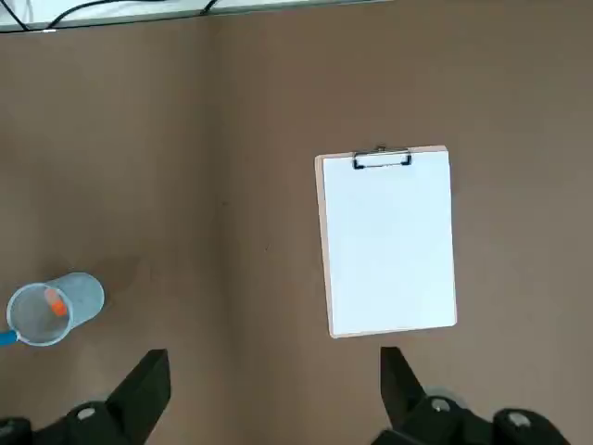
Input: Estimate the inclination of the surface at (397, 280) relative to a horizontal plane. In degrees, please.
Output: 1 degree
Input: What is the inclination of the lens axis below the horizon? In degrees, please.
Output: 87 degrees
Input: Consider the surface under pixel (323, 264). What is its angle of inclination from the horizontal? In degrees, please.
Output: 0 degrees
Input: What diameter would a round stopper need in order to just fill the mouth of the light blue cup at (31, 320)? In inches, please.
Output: 3.3 in
